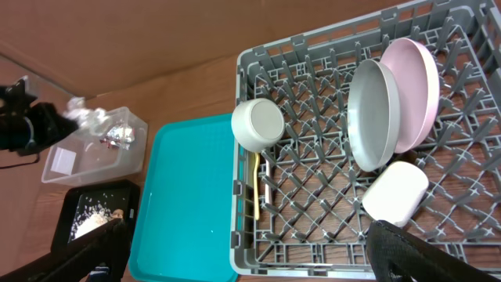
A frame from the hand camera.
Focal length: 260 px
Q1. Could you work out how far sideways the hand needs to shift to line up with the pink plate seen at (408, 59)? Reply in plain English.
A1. About 9.9 inches to the right, I think.

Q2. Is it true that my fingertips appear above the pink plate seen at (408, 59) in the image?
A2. No.

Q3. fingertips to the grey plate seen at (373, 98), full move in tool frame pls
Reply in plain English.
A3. The TCP reaches the grey plate seen at (373, 98) after a tool-frame translation of 8.4 inches to the right, 1.8 inches down and 14.1 inches forward.

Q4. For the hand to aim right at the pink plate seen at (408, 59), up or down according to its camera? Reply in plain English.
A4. It has to go up to point at the pink plate seen at (408, 59).

